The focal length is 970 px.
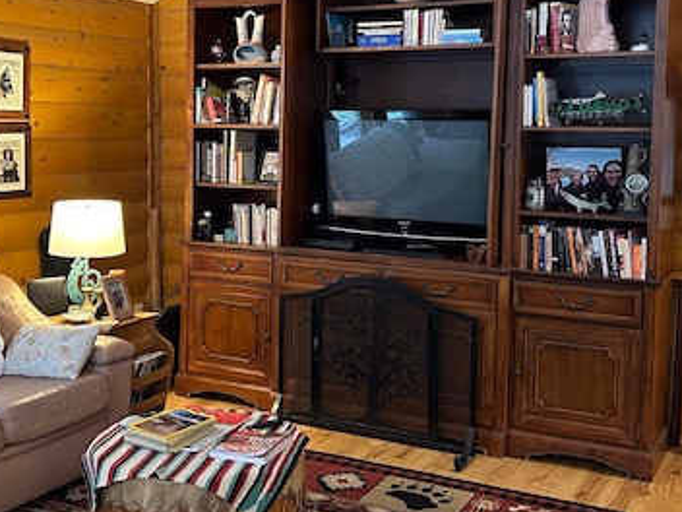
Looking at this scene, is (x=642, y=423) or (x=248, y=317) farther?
(x=248, y=317)

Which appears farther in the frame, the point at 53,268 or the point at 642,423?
the point at 53,268

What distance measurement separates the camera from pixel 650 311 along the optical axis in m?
4.19

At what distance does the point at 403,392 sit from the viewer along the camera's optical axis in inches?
183

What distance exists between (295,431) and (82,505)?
3.53ft

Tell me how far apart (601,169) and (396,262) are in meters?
1.04

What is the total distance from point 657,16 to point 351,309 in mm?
1912

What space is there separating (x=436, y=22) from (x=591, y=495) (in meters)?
2.21

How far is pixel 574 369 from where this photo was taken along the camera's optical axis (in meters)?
4.36

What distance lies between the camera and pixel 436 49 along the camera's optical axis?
4.60m

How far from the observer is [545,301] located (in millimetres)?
4373

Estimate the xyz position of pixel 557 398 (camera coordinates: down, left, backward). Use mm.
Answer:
(630, -960, -4413)

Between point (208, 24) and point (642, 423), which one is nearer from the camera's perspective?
point (642, 423)

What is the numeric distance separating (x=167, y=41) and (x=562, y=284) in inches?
118

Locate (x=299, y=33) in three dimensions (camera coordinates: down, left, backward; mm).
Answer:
(-1130, 212, -4859)

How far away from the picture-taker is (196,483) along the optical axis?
110 inches

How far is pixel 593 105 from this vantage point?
432cm

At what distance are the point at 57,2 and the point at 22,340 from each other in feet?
6.91

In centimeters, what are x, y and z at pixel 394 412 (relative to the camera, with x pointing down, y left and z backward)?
(74, -25, -468)

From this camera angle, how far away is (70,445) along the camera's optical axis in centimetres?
387

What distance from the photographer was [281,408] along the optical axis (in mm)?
4962
